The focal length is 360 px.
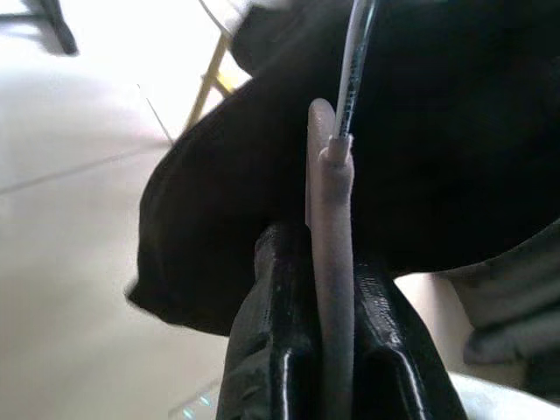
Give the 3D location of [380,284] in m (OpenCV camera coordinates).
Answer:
(0.019, 0.013, 0.064)

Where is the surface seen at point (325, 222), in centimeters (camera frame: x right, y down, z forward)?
(0.8, 0.1, 6.1)

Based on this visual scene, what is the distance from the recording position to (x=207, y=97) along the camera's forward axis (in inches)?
33.17

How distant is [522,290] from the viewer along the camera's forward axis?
3.010 feet

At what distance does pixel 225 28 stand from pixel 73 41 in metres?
0.63

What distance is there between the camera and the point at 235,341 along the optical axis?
2.45 inches

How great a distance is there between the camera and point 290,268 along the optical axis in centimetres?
6.6

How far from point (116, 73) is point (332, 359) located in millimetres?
1069

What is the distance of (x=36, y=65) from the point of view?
2.901 ft

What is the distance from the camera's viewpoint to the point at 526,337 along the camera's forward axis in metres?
0.90

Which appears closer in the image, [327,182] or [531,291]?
[327,182]

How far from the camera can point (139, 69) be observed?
95.9 centimetres

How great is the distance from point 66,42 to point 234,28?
0.65 metres

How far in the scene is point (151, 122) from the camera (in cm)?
91.0

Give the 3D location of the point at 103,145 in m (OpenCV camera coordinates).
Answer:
(-0.437, -0.172, 0.856)

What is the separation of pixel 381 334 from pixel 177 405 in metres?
0.77

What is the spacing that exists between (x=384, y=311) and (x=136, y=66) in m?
1.08

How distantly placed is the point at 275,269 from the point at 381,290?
2.0cm

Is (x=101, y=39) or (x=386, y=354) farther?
(x=101, y=39)

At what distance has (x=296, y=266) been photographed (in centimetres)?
6.6
